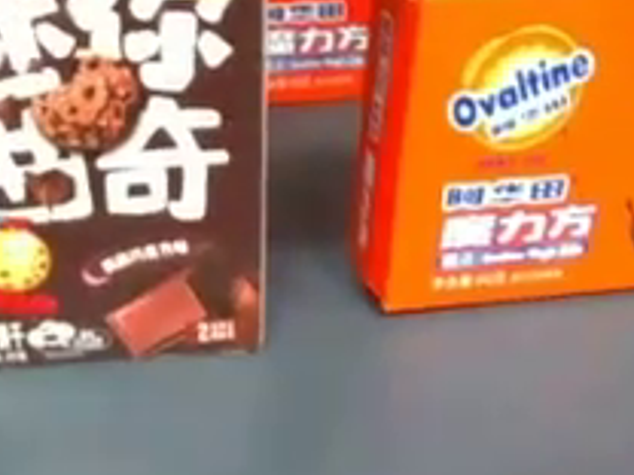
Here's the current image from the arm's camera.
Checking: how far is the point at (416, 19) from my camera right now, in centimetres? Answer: In camera coordinates, the point at (416, 19) has a depth of 25.6 centimetres.
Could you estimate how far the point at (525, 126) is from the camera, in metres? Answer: Along the camera's viewing axis, the point at (525, 126) is 0.277 metres out.
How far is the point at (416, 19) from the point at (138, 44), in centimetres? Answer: The Euclidean distance from the point at (416, 19) to the point at (138, 44) measures 7.0 centimetres.
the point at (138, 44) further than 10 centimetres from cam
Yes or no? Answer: yes
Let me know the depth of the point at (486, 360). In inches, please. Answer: The distance between the lens and the point at (486, 360) is 11.5 inches.
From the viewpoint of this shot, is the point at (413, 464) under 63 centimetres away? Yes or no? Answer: yes
